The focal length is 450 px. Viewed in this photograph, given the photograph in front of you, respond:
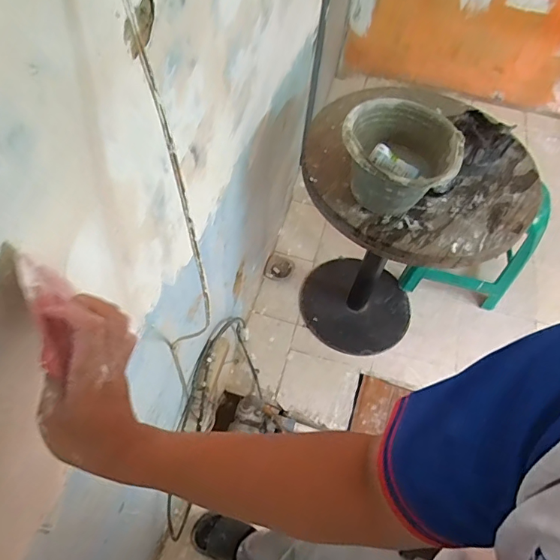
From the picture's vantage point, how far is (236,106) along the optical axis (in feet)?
2.974

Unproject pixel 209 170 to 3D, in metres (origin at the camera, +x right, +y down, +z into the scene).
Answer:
(-0.129, -0.203, 0.829)

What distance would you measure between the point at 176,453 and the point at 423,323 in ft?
4.923

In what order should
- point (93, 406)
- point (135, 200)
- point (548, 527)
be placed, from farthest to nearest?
point (135, 200) > point (93, 406) > point (548, 527)

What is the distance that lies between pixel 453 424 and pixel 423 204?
823 millimetres

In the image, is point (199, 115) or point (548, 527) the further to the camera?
point (199, 115)

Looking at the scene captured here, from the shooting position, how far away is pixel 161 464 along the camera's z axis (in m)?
0.383

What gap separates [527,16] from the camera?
225.0 centimetres

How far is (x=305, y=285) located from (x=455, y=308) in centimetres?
61.1

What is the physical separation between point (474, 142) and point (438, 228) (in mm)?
234

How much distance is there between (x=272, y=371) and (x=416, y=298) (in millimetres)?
658

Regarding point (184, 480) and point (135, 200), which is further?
point (135, 200)

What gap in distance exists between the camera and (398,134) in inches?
41.83

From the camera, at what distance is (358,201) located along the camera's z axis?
1058mm

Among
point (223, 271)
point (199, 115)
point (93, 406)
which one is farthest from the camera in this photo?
point (223, 271)

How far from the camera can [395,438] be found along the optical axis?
1.143ft

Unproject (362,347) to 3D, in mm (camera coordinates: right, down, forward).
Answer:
(306, 253, 1677)

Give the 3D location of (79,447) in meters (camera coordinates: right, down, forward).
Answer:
(-0.162, 0.135, 0.363)

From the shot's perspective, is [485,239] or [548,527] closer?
[548,527]

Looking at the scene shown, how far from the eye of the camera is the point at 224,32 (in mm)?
692

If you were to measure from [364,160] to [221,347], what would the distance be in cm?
61.7

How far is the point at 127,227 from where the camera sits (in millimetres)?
572

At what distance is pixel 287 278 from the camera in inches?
73.35
